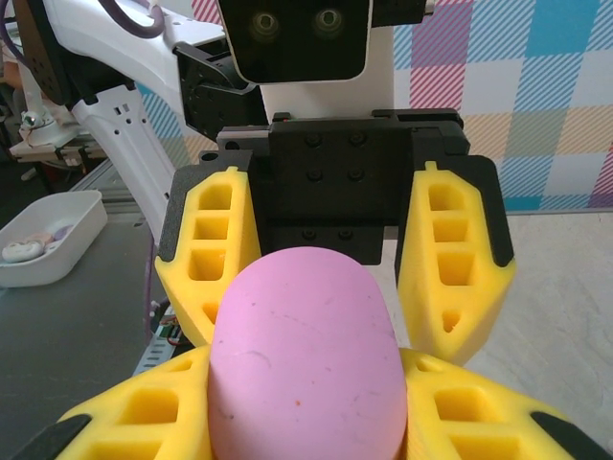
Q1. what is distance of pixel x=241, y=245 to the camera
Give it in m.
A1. 0.114 meters

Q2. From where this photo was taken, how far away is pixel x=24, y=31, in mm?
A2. 339 millimeters

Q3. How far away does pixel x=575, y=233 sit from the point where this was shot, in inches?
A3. 24.2 inches

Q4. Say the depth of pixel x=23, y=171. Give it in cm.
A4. 268.3 centimeters

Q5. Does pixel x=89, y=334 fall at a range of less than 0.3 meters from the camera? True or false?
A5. false

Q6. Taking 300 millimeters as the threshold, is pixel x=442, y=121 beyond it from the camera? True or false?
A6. false

